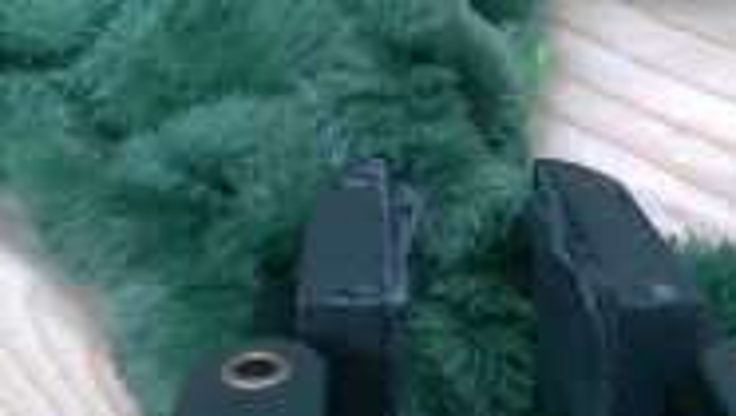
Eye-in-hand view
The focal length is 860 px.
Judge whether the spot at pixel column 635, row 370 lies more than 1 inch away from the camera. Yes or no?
Yes.

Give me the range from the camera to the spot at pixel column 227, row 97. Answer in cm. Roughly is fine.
10 centimetres or so.

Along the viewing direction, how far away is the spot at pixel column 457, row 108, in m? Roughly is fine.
0.10 metres from the camera.

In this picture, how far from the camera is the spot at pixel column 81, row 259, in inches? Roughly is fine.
The camera is 4 inches from the spot at pixel column 81, row 259.

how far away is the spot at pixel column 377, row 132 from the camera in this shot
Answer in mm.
Looks like 97 millimetres.

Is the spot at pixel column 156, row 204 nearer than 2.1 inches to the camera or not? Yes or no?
No.

